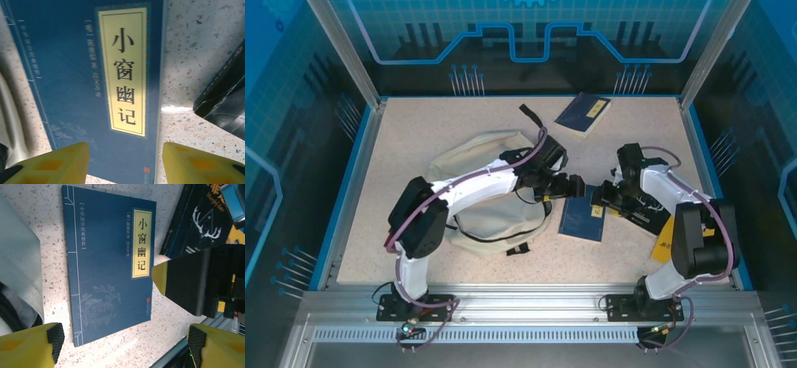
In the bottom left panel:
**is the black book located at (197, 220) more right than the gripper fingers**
Yes

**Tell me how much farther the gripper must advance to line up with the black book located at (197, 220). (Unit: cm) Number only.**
21

